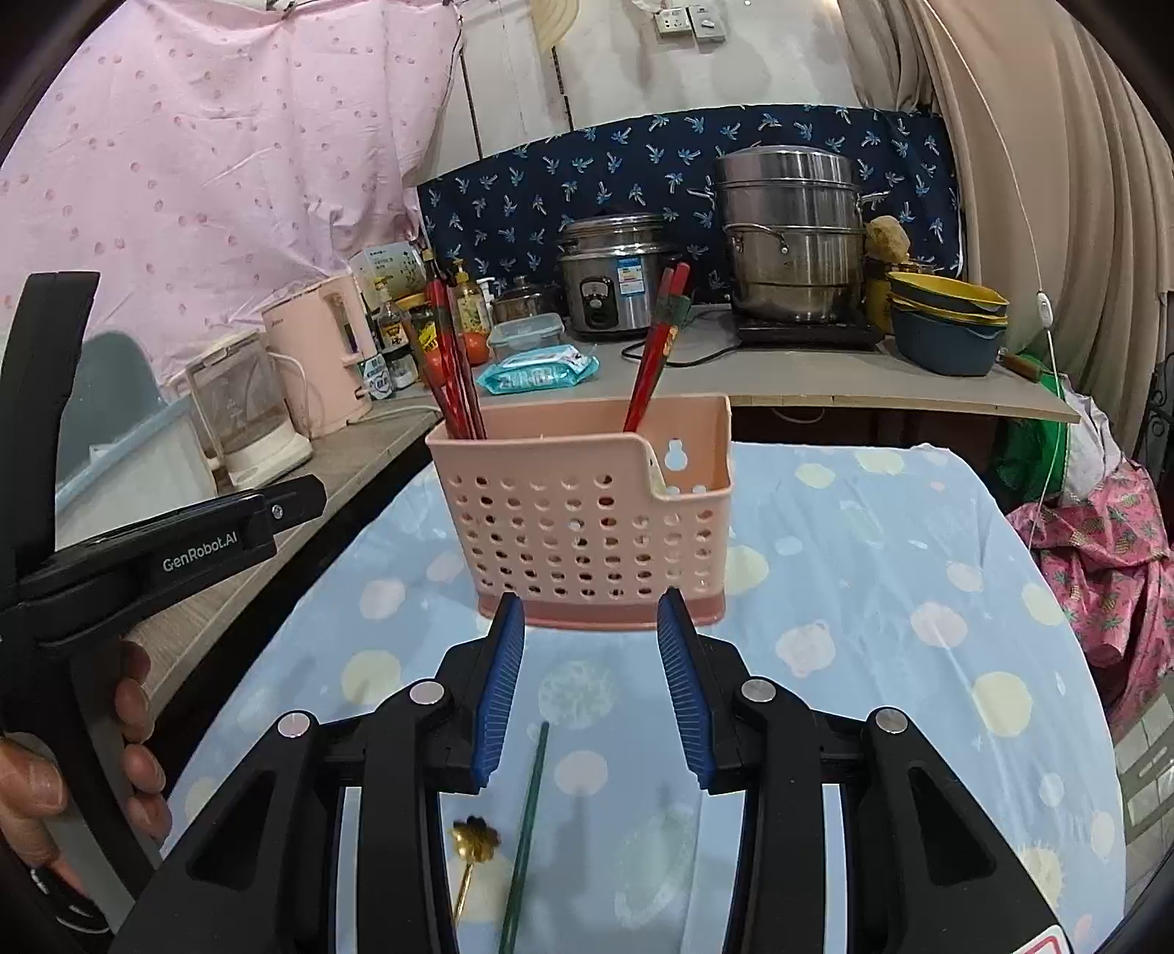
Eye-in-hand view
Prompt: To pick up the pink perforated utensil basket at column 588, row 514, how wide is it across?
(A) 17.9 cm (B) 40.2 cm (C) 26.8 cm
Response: A

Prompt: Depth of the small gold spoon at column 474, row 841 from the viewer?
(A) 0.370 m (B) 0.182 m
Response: B

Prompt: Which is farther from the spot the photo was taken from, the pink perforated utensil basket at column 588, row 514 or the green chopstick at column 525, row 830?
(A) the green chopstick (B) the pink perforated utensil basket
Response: B

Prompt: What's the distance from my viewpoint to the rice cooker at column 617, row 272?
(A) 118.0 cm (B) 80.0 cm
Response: B

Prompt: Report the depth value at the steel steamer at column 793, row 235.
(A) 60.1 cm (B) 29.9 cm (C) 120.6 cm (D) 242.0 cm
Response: A

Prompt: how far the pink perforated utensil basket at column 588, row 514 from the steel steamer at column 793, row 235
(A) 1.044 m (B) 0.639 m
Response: B

